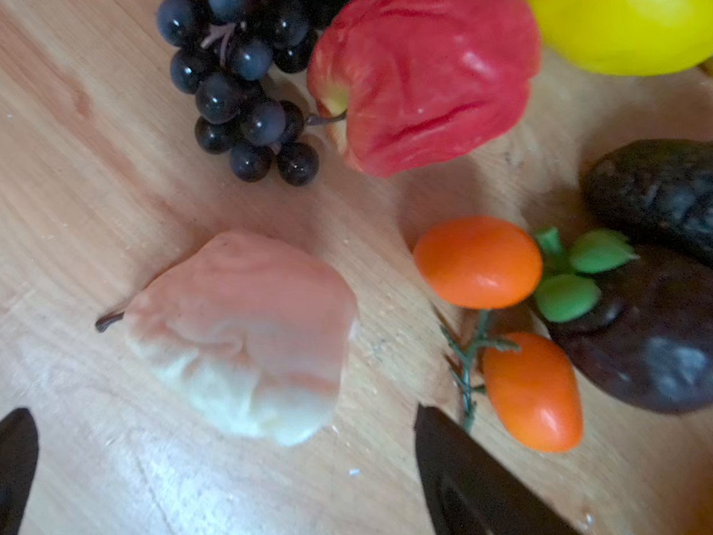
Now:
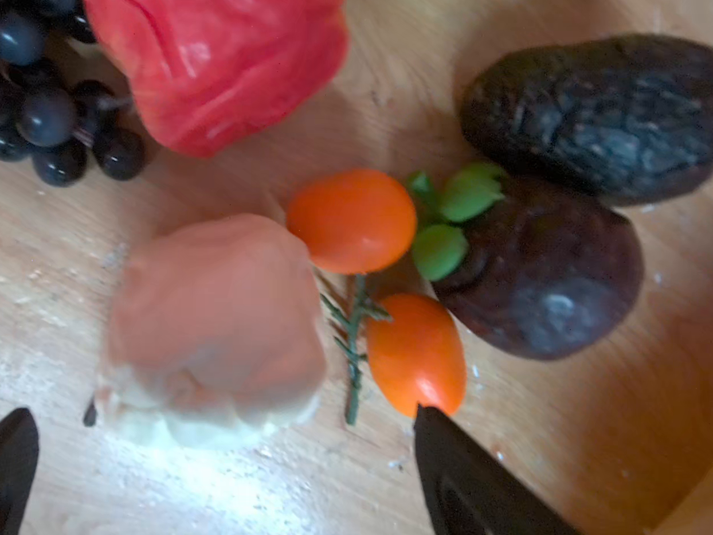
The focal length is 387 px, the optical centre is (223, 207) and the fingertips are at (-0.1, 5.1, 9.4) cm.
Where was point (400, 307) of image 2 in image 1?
[526, 342]
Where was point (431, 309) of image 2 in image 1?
[553, 349]
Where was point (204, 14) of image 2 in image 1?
[442, 65]
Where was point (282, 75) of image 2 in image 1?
[482, 122]
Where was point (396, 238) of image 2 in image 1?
[520, 282]
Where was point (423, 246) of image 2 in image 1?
[551, 291]
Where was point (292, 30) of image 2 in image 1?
[502, 88]
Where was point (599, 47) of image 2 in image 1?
out of view
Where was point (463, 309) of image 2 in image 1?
[586, 353]
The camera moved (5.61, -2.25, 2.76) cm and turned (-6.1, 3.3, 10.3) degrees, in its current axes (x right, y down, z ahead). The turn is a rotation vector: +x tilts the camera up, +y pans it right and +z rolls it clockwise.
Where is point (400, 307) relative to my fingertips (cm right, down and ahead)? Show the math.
Match in image 1: (526, 342)
Lens distortion: small
With the camera's turn undone = (526, 342) rotated by (6.1, -3.3, -10.3) degrees = (500, 243)
Shift in x = 500 - 400 = 100 px
Pixels from centre = 500 - 223 = 277 px
Depth = (focal length * move right - pixels from centre * move ahead) / shift = (387 * 5.61 - 277 * 2.76) / 100 = (2171.07 - 764.52) / 100 = 1406.55 / 100 = 14.1 cm
Right of the camera ≈ 6.4 cm
Down from the camera ≈ 3.4 cm
Offset = (right, down, depth) - fingertips = (6.4, 3.4, 14.1) - (-0.1, 5.1, 9.4) = (6.5, -1.7, 4.7) cm
Is that point where the fingertips would close? no
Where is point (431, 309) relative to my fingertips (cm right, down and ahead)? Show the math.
Match in image 1: (553, 349)
Lens distortion: small
With the camera's turn undone = (553, 349) rotated by (6.1, -3.3, -10.3) degrees = (524, 244)
Shift in x = 524 - 431 = 93 px
Pixels from centre = 524 - 223 = 301 px
Depth = (focal length * move right - pixels from centre * move ahead) / shift = (387 * 5.61 - 301 * 2.76) / 93 = (2171.07 - 830.76) / 93 = 1340.31 / 93 = 14.4 cm
Right of the camera ≈ 7.7 cm
Down from the camera ≈ 3.6 cm
Offset = (right, down, depth) - fingertips = (7.7, 3.6, 14.4) - (-0.1, 5.1, 9.4) = (7.8, -1.5, 5.0) cm
Is that point where the fingertips would close? no
